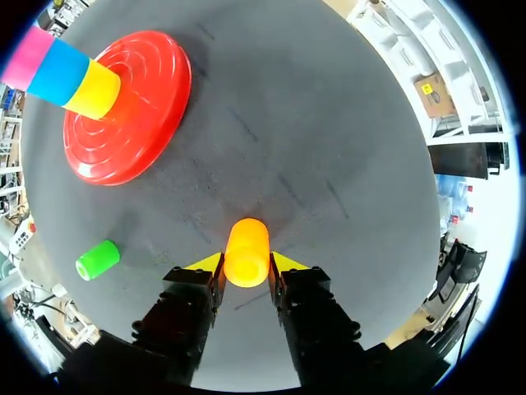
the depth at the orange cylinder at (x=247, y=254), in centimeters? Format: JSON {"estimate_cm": 9.1}
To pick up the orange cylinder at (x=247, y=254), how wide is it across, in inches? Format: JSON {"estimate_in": 1.0}
